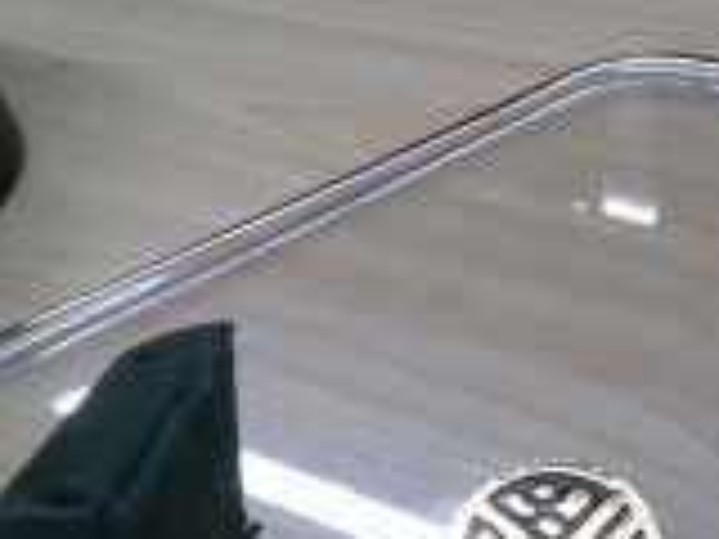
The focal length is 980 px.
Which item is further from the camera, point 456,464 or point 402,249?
point 402,249

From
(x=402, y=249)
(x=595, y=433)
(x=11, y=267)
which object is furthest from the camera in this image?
(x=11, y=267)

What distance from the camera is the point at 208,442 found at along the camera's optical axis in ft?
0.286

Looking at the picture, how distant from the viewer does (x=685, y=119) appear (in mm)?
251

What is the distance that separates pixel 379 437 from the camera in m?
0.201

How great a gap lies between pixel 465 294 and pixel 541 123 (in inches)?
2.47

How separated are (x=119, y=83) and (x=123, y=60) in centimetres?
1.3

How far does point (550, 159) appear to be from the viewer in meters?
0.250

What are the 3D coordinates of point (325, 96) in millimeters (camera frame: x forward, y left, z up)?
(286, 9, 50)

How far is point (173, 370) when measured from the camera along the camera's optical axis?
0.090 metres

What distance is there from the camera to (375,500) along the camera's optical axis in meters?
0.192

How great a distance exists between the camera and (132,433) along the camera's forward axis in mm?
78

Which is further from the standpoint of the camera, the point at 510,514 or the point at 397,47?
the point at 397,47

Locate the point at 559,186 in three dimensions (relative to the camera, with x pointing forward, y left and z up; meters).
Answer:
(0.243, -0.050, 0.021)

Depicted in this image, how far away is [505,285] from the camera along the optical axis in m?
0.223

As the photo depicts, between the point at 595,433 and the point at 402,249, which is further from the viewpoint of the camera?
the point at 402,249

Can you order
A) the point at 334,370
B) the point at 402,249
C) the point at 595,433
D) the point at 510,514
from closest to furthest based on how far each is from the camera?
1. the point at 510,514
2. the point at 595,433
3. the point at 334,370
4. the point at 402,249

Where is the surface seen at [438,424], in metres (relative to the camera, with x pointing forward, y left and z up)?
(0.201, -0.017, -0.032)

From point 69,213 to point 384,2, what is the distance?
0.119m

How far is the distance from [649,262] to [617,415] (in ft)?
0.140

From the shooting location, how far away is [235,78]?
0.983 ft

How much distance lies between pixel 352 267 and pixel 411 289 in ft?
0.056

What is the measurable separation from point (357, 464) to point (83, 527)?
0.134 meters
